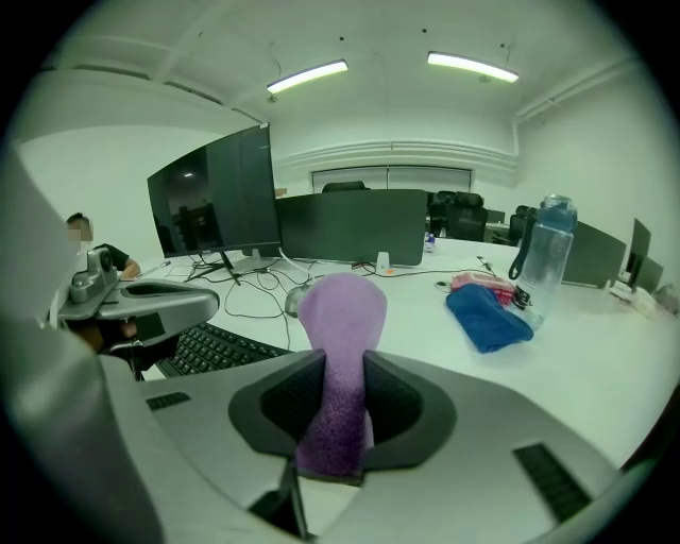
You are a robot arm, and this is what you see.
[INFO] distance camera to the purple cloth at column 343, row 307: 12 centimetres
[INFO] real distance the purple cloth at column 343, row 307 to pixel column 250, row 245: 48 centimetres
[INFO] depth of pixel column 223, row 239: 46 centimetres
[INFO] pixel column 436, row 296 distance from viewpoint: 36 centimetres
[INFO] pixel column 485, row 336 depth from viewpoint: 19 centimetres
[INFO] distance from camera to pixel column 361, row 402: 9 centimetres
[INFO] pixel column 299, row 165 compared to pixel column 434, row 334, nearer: Pixel column 434, row 334
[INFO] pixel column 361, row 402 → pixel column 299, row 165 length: 412 centimetres
